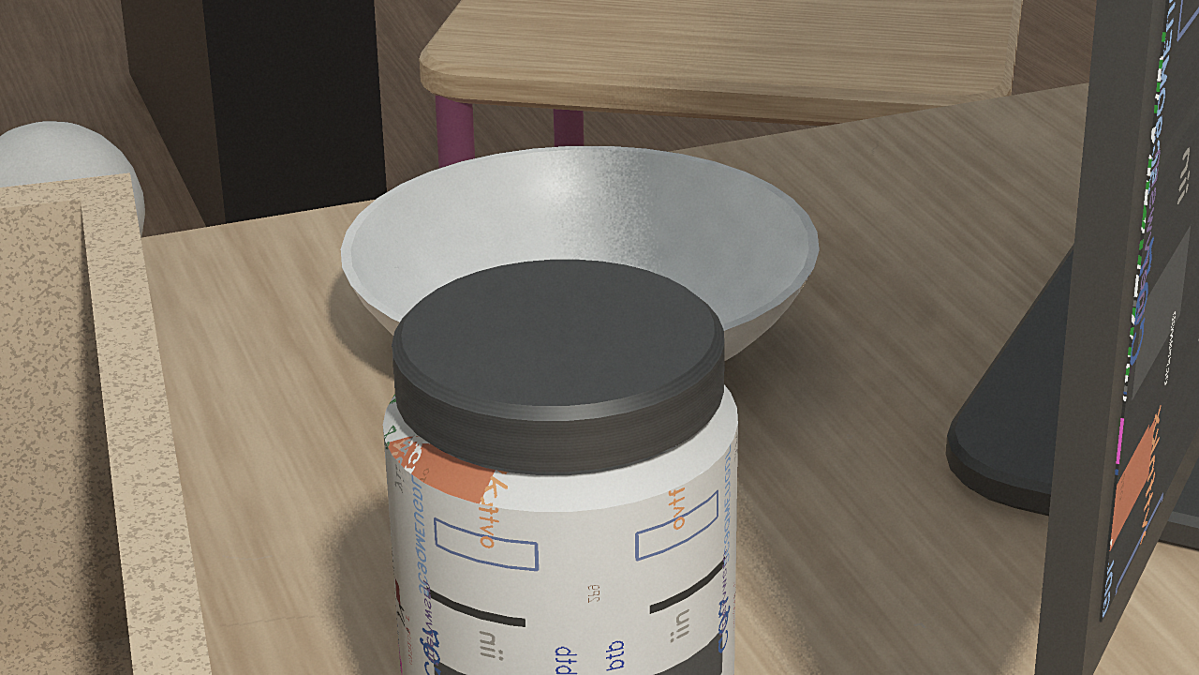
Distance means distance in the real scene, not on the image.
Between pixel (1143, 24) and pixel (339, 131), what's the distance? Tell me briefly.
It's about 206 cm.

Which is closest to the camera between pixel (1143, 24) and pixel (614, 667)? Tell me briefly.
pixel (1143, 24)

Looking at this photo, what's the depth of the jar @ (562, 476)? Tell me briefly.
Estimated at 42 cm.

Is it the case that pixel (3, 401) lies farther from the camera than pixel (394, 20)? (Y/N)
N

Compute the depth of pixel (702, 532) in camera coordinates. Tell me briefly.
Close to 44 cm.

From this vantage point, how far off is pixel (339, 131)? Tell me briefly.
The camera is 234 cm from pixel (339, 131).

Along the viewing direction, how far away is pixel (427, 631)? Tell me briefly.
I'd say 45 cm.

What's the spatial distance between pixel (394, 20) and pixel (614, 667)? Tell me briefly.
The distance is about 269 cm.

